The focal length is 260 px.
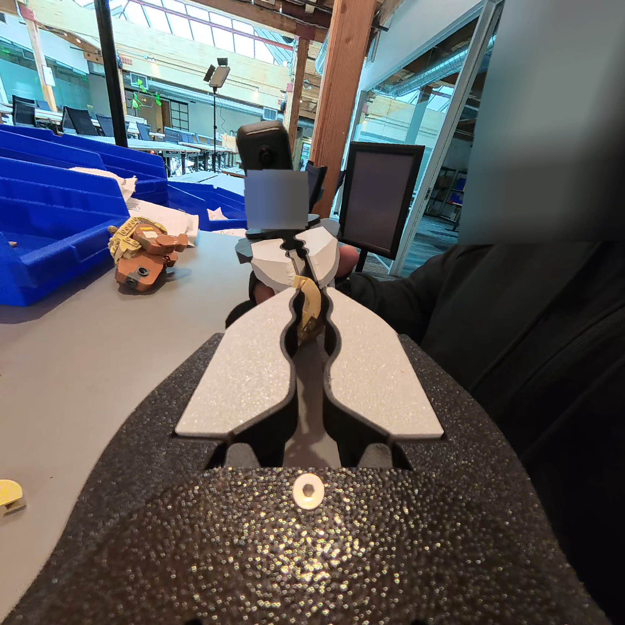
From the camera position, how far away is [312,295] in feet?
0.45

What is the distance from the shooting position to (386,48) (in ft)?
13.46

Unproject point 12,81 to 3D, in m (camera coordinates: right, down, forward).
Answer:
(-4.923, -3.781, 4.299)

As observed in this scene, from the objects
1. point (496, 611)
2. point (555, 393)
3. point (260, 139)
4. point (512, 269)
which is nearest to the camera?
point (496, 611)

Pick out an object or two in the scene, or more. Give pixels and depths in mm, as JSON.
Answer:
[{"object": "curved tan brick", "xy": [312, 301], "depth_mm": 135}, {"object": "brown brick model", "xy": [145, 253], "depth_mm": 335}, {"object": "grey table", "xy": [84, 372], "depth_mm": 208}]

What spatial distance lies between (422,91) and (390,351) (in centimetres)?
588.1

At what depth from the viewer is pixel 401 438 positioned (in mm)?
62

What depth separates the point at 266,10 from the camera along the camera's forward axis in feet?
14.34

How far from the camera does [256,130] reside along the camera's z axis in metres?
0.21

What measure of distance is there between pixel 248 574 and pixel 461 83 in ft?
11.20

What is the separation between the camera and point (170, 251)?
1.165ft

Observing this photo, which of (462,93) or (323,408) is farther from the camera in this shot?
(462,93)

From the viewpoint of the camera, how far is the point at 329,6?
4329 millimetres

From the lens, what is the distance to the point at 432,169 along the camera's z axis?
8.906ft

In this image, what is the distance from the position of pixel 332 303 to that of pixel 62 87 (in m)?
7.61

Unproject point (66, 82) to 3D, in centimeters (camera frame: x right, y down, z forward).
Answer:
(-445.3, -417.6, 475.4)

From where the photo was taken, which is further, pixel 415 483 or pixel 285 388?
pixel 285 388

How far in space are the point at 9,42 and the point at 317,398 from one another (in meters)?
7.91
